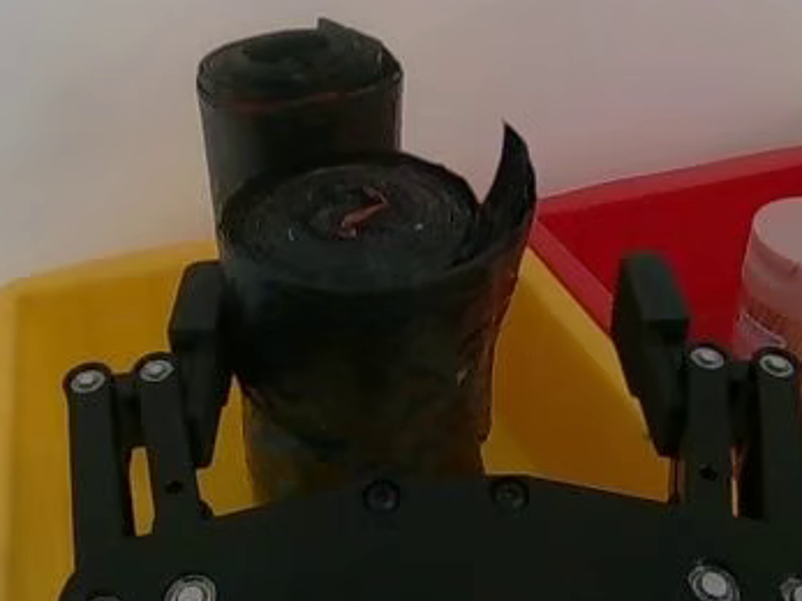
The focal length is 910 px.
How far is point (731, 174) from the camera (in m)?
0.383
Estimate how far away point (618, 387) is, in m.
0.266
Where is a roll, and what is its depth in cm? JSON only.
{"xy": [370, 271], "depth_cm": 14.0}
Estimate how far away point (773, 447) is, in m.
0.141
